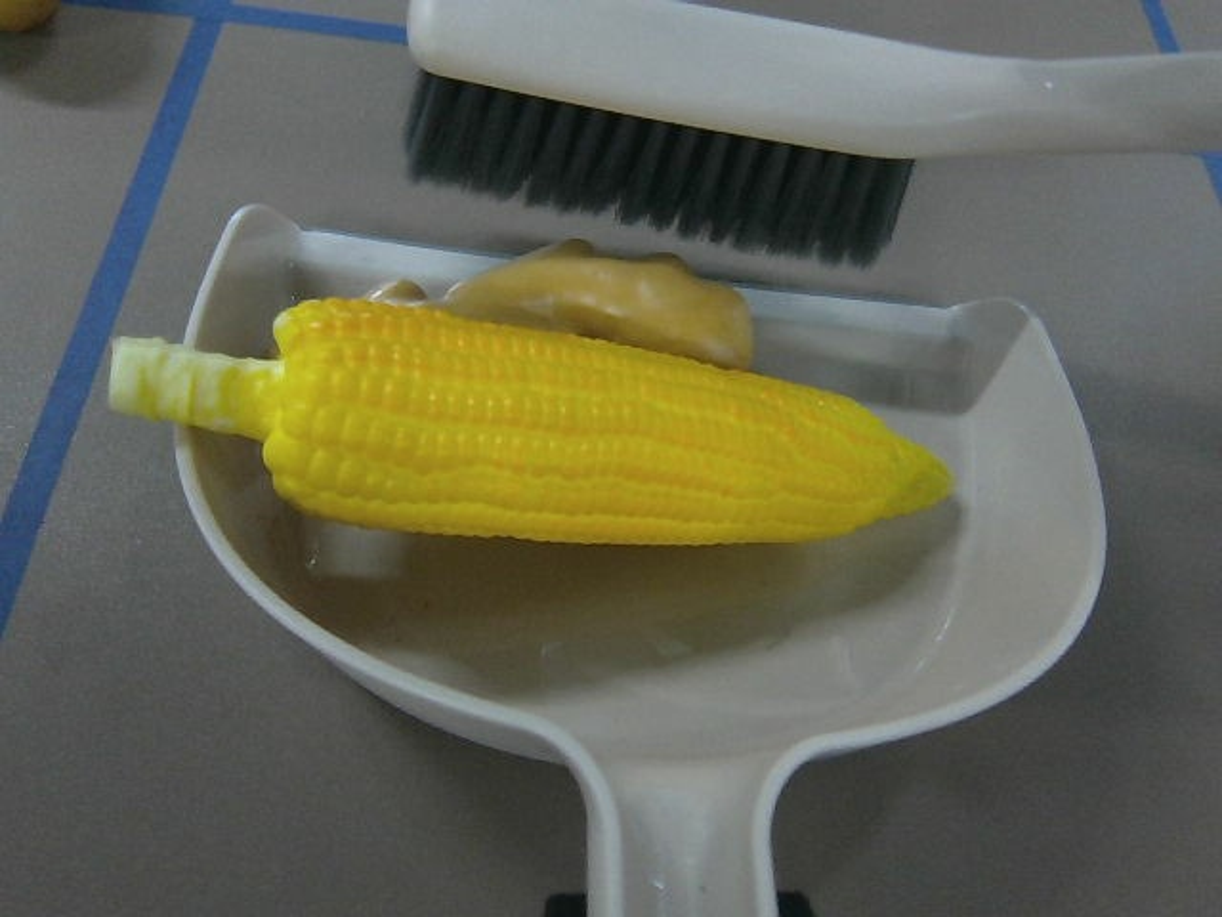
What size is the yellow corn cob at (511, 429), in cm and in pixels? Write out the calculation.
True span ≈ 20.7 cm
Edges: (112, 385), (949, 478)
Span in pixels = √((949 - 112)² + (478 - 385)²) = 842 px
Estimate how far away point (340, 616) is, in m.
0.225
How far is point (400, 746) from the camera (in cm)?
21.5
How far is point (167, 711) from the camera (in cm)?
21.2
